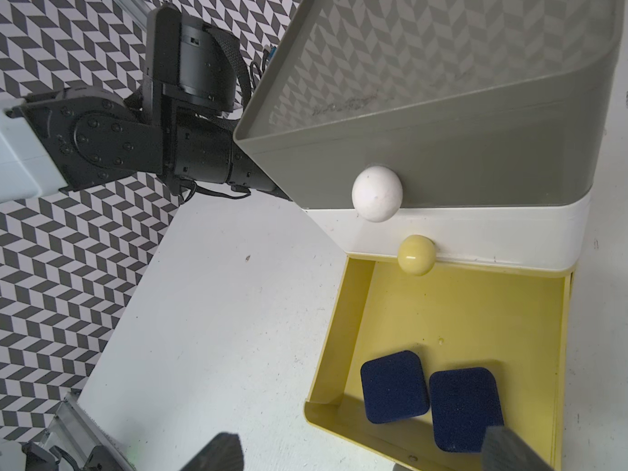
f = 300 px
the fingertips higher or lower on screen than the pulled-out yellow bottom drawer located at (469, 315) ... Lower
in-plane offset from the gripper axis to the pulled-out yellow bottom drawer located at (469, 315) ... Right: 11.4cm, then down: 7.9cm
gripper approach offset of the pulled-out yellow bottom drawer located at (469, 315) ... 17.8cm
